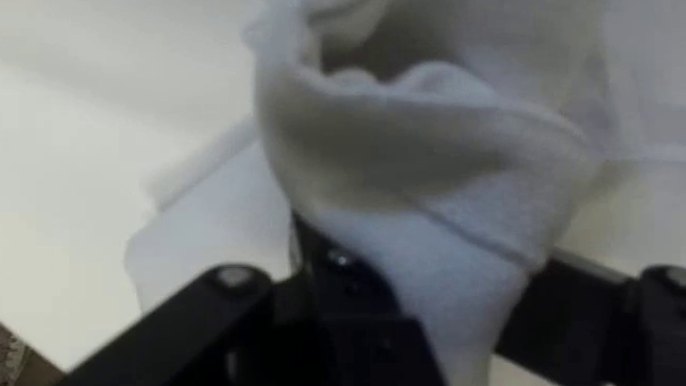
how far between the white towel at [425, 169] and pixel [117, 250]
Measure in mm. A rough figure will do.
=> approximately 111 millimeters
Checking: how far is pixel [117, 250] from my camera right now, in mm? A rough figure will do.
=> approximately 215 millimeters
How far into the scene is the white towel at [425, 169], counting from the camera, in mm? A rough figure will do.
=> approximately 139 millimeters
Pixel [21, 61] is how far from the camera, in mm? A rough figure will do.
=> approximately 183 millimeters
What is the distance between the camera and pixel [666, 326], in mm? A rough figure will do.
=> approximately 112 millimeters
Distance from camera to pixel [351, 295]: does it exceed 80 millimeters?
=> yes
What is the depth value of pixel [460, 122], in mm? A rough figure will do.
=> approximately 138 millimeters
